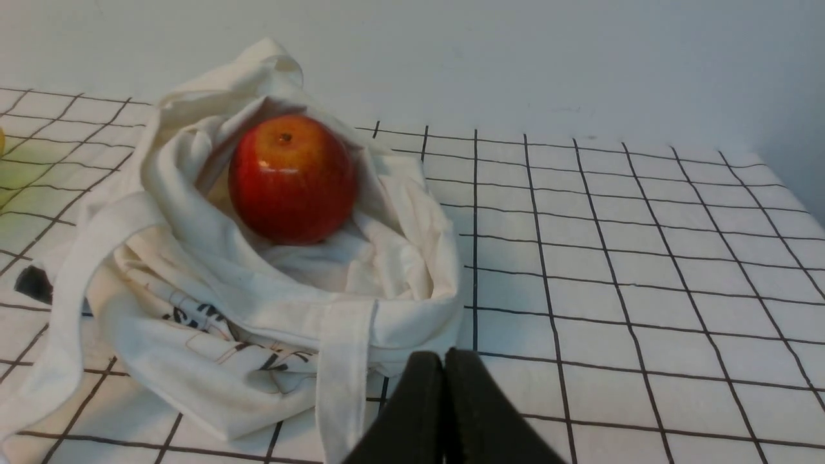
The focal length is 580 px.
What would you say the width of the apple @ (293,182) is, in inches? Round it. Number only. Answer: 3
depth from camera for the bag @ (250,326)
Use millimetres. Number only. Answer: 283
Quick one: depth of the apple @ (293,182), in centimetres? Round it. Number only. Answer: 36
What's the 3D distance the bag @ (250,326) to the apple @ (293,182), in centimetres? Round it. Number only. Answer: 11
